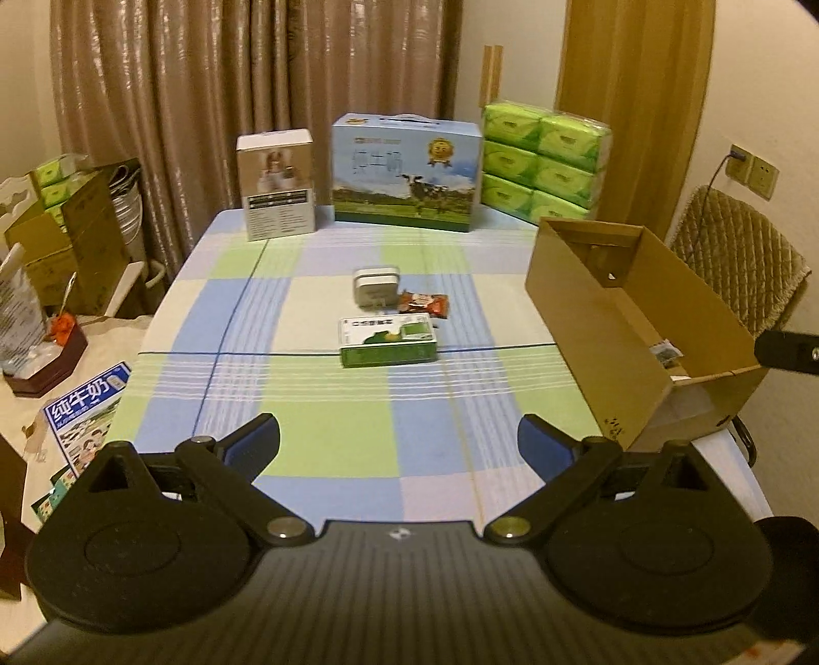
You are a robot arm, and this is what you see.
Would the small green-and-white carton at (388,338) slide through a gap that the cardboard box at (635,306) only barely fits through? yes
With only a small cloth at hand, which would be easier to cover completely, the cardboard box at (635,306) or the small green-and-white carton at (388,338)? the small green-and-white carton
